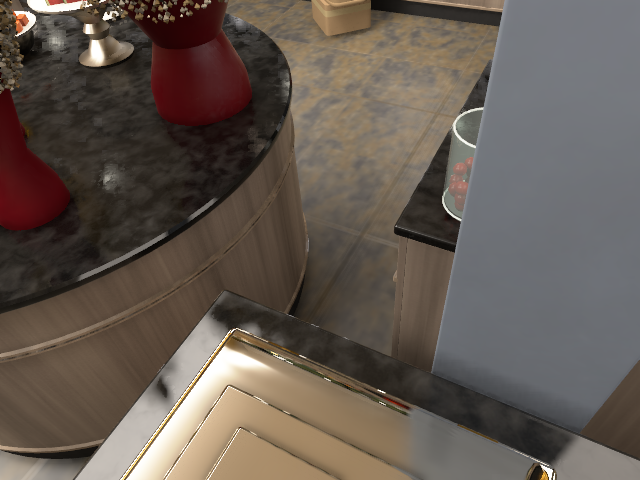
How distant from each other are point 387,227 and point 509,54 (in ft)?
5.953

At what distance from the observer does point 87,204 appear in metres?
1.203

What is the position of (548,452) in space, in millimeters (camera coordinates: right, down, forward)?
(344, 320, 730)

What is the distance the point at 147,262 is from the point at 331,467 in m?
0.782

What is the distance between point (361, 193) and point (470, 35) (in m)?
1.872

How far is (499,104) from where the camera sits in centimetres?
48.6

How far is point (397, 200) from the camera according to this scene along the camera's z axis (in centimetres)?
237.5

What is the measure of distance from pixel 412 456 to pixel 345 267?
158.6cm

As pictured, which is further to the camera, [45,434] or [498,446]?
[45,434]

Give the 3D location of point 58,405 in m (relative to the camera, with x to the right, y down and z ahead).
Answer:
(-0.723, 0.458, 1.341)

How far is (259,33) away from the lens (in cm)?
180.6

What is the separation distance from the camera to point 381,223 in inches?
89.58

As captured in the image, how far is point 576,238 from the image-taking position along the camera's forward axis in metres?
0.552

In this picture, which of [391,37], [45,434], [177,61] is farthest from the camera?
[391,37]

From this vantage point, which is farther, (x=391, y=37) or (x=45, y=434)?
(x=391, y=37)

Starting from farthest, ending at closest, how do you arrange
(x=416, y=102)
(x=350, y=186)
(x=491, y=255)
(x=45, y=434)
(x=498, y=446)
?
(x=416, y=102), (x=350, y=186), (x=45, y=434), (x=491, y=255), (x=498, y=446)

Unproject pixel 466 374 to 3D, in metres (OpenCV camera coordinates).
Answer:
(0.258, 0.237, 0.854)

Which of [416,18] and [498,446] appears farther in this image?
[416,18]

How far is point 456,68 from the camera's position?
3.203 m

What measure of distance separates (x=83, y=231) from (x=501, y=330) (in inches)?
36.86

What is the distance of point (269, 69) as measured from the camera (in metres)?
1.611

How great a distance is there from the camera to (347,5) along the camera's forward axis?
3446mm

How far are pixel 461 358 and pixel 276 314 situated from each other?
0.349 meters
